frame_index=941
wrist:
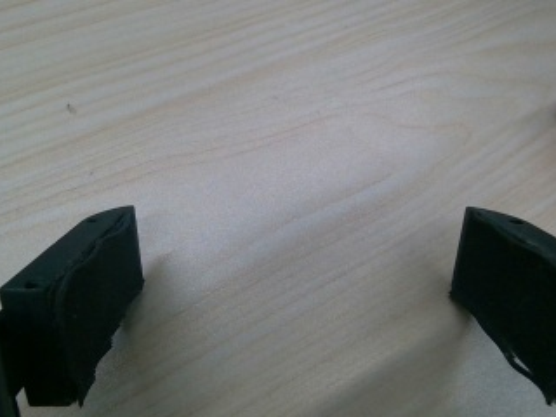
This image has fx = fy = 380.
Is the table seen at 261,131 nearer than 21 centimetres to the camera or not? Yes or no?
yes
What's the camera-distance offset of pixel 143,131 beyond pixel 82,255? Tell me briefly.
Something like 5.5 centimetres.
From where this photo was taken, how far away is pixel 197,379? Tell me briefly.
I'd estimate 8.9 centimetres.
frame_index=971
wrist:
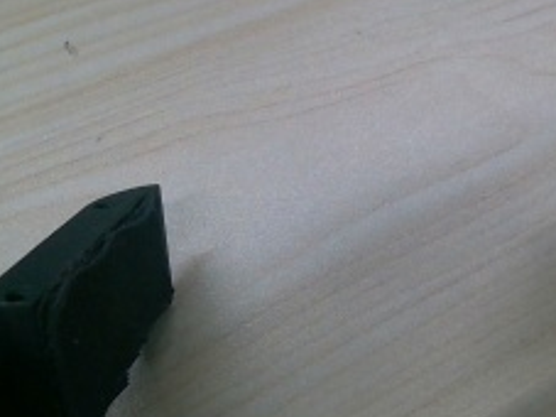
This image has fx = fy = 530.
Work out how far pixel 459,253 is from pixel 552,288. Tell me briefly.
1.8 centimetres
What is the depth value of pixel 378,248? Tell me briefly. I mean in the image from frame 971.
I'd say 10.4 centimetres.
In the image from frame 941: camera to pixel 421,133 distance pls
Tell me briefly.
Roughly 12.6 centimetres.
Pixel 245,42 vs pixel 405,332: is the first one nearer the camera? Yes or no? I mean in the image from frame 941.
no
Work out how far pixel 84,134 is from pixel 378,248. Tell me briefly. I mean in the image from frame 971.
Best guess: 7.0 centimetres.
